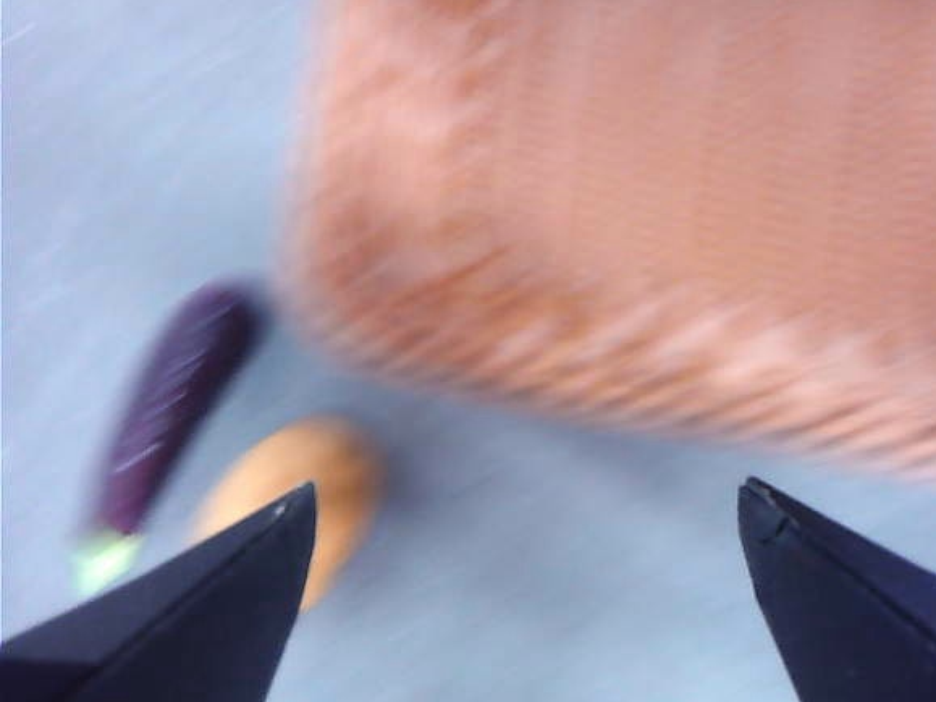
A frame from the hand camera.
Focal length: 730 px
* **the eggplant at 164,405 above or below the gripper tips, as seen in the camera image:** above
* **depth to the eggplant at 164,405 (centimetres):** 36.4
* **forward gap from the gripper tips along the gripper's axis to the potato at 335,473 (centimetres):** 16.6
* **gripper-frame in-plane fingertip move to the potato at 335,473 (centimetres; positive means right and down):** [-8.4, 8.7]
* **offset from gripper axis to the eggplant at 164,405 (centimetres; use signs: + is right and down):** [-18.0, 7.8]
